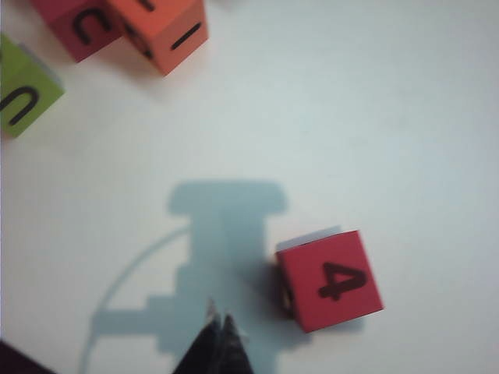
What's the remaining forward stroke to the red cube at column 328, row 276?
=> The red cube at column 328, row 276: 9.7 cm.
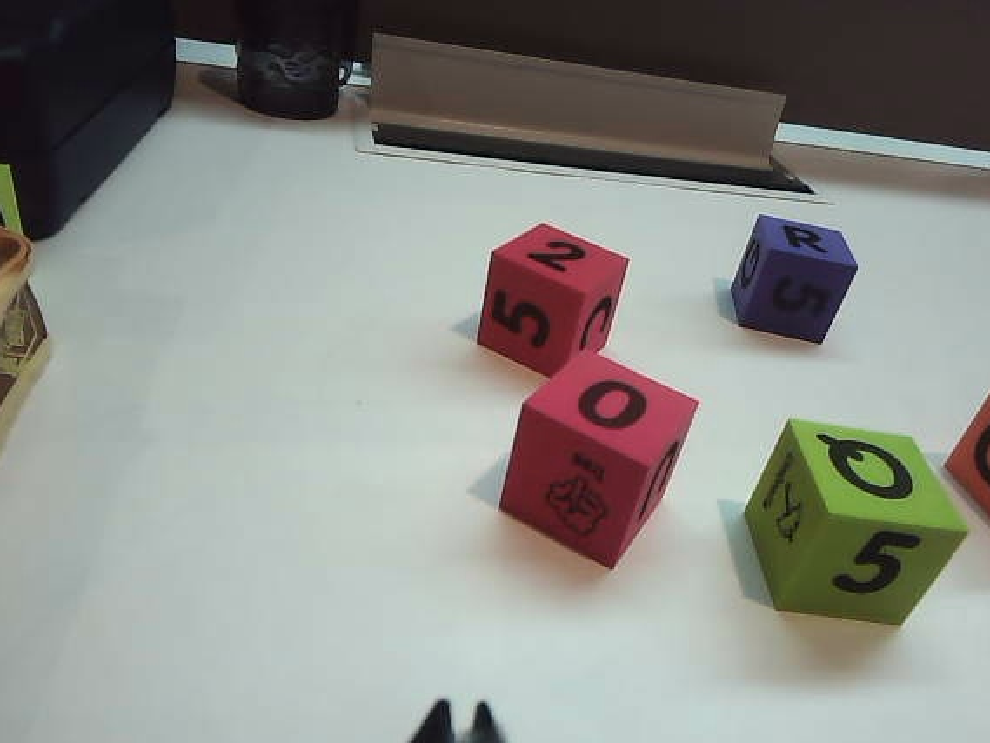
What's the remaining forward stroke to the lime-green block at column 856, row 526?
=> The lime-green block at column 856, row 526: 14.8 cm.
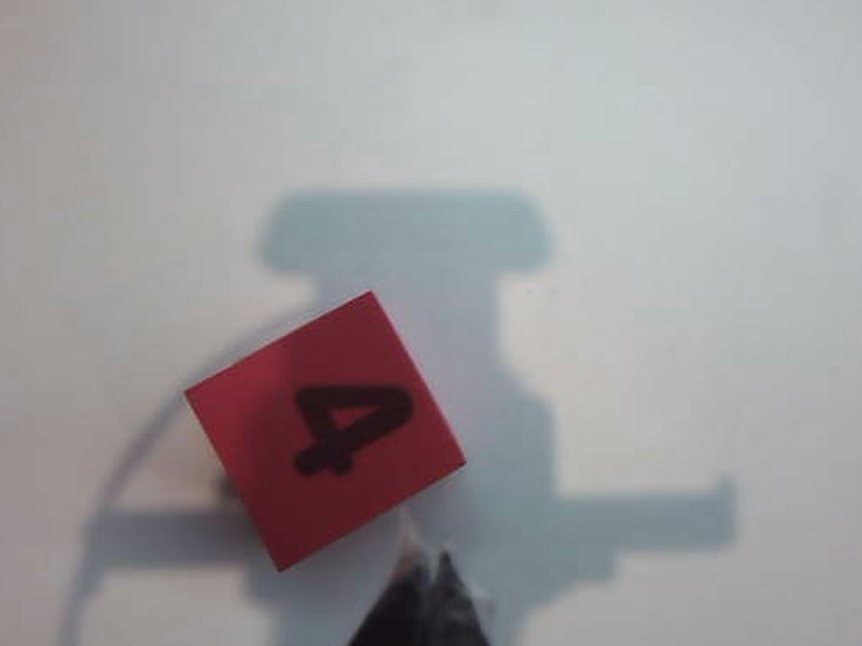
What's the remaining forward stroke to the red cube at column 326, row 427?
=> The red cube at column 326, row 427: 8.2 cm.
